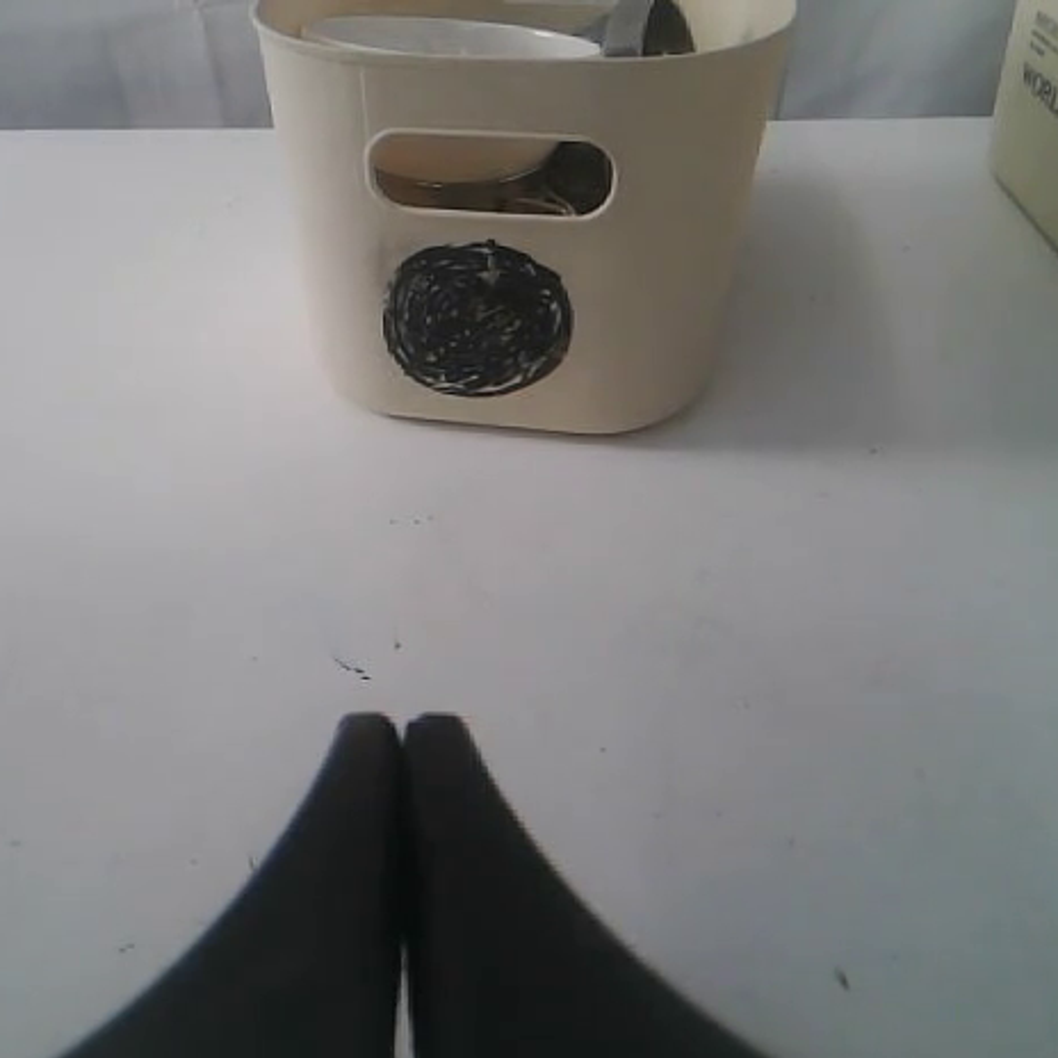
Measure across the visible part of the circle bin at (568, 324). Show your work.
Real span ≈ 15.1 cm
Edge pixels: (297, 216), (744, 216)
Apparent span = 744 - 297 = 447 px
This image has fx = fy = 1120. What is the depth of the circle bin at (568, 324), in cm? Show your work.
Distance = focal length × real span / apparent span = 1120 × 15.1 / 447 = 37.8 cm
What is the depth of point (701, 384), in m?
0.43
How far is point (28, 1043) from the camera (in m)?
0.25
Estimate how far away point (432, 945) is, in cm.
7.9
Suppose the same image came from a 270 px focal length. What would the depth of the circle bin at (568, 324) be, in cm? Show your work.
Distance = focal length × real span / apparent span = 270 × 15.1 / 447 = 9.1 cm
